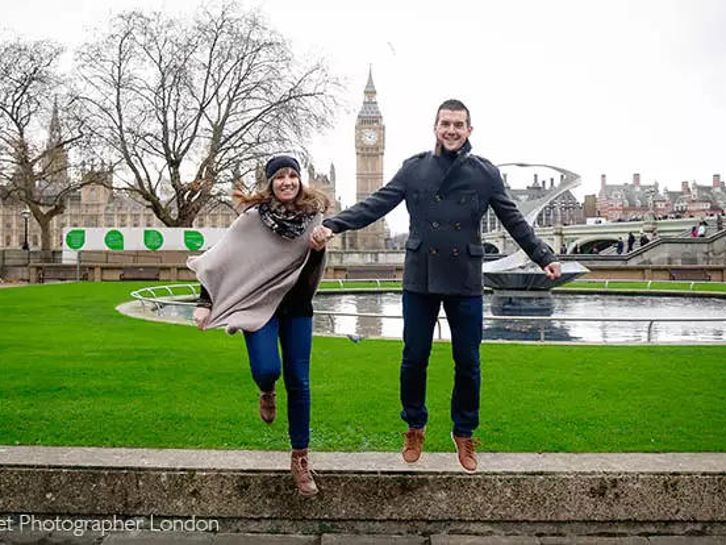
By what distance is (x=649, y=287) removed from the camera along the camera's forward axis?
2100 centimetres

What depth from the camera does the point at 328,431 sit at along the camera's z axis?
467 centimetres

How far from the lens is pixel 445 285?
3.94 meters

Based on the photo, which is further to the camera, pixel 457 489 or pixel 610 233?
pixel 610 233

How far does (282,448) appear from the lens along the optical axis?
4241 millimetres

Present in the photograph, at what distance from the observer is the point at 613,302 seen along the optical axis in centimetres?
1838

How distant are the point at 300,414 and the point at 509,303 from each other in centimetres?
1348

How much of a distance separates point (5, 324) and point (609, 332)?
34.2ft

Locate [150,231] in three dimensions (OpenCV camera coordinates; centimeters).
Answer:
(-965, -188, 3159)

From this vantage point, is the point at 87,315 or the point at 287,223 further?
the point at 87,315

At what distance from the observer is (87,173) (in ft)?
118

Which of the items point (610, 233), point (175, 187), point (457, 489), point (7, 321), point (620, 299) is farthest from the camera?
point (610, 233)

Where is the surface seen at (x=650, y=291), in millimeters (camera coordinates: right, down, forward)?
(8003, 531, 19506)

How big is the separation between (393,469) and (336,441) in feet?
2.45

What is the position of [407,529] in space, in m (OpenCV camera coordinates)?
(0.24, 1.38, 3.75)

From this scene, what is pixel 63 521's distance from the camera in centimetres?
372

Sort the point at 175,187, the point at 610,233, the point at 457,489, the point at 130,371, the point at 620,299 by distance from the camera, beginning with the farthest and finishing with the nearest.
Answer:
the point at 610,233 → the point at 175,187 → the point at 620,299 → the point at 130,371 → the point at 457,489

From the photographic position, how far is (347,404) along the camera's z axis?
5.48 meters

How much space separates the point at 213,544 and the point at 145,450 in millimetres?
809

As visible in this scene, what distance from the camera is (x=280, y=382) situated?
651cm

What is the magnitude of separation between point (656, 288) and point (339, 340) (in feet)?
50.0

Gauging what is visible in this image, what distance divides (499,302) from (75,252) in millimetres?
22463
